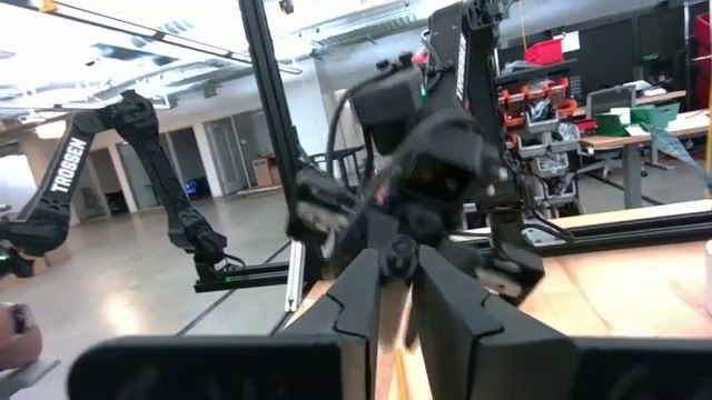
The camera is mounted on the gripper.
Which object lies further away from the lens, the black upright post at pixel <273, 122> or the surface at <635, 383>?
Answer: the black upright post at pixel <273, 122>
Which object lies further away from the lens, the surface at <692, 251> or the surface at <313, 93>?
Answer: the surface at <313, 93>
Which object lies further away from the lens, the surface at <304, 188> or the surface at <170, 102>?
Answer: the surface at <170, 102>
Which object lies further away from the lens, the surface at <187, 176> or the surface at <612, 297>?
Answer: the surface at <187, 176>
Say how far the black upright post at pixel <273, 122> is from the surface at <304, 188>.
Answer: approx. 42.4 centimetres
